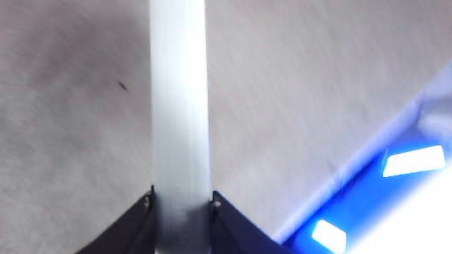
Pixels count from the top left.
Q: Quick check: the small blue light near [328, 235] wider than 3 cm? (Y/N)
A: N
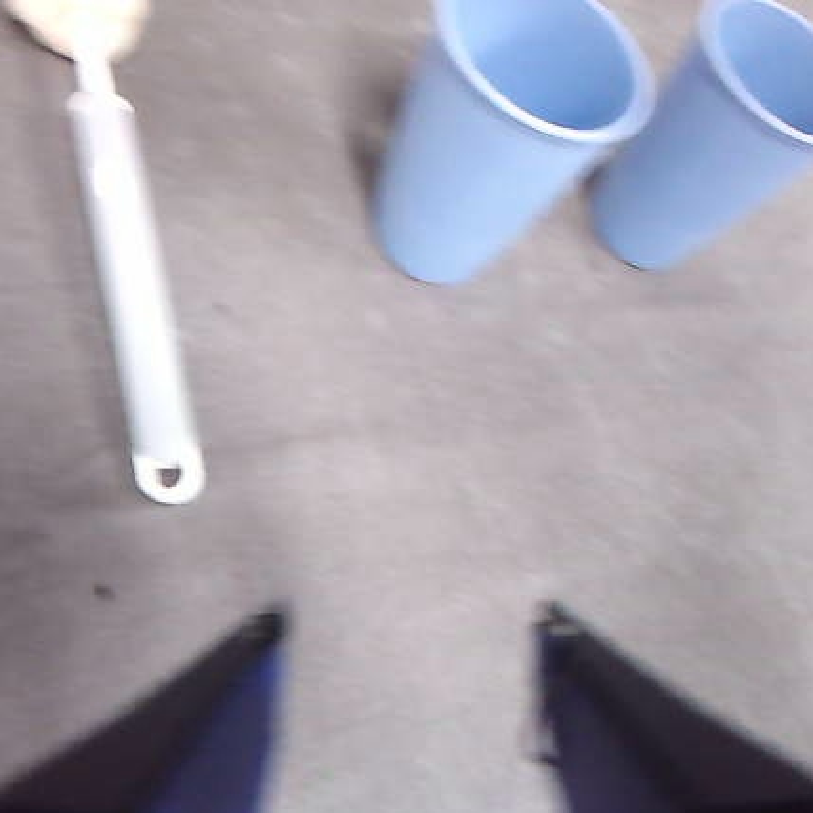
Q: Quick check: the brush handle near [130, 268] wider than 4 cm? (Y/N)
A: N
